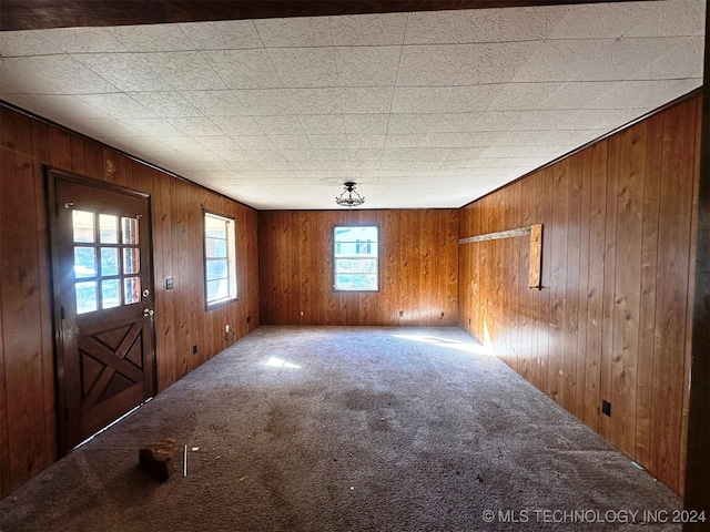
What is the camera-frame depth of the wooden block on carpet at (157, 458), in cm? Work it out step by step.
Edge pixels: (161, 439), (161, 481)
Physical size across the view ≈ 28.0 cm
Size in pixels = 481 − 439 = 42 px
Focal length ≈ 290 px
Depth = focal length × physical size / size in pixels = 290 × 28.0 / 42 = 193.3 cm
